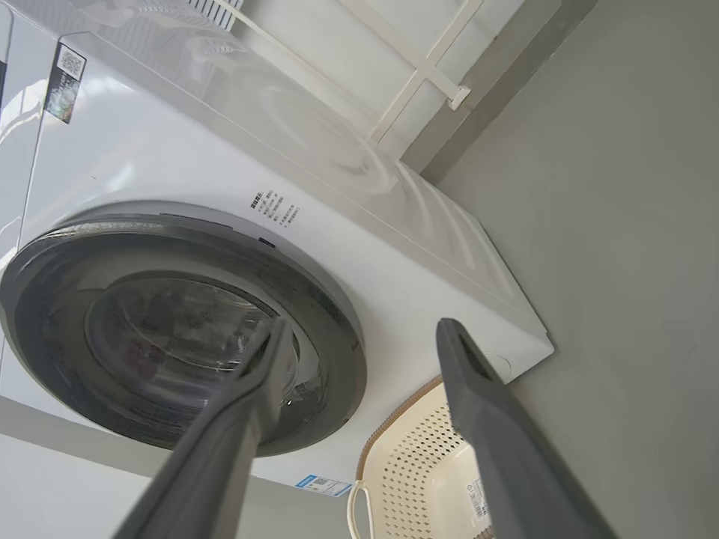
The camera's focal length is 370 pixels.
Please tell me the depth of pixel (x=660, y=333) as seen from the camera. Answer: Roughly 447 millimetres.
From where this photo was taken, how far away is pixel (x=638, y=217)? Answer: Roughly 543 millimetres.
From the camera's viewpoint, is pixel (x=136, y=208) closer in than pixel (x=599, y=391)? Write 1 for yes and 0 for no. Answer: 1
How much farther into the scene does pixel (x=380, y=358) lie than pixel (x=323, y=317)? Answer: Roughly 112 millimetres.
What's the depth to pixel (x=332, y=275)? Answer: Roughly 454 millimetres.
